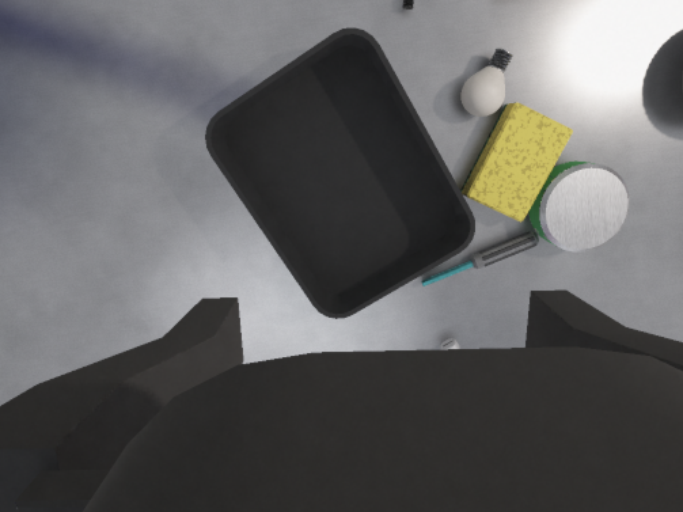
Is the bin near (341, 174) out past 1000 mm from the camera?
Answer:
No
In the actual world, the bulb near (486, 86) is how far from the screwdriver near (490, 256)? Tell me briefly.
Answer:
Roughly 162 mm in a straight line.
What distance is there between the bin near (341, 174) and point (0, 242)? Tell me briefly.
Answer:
~357 mm
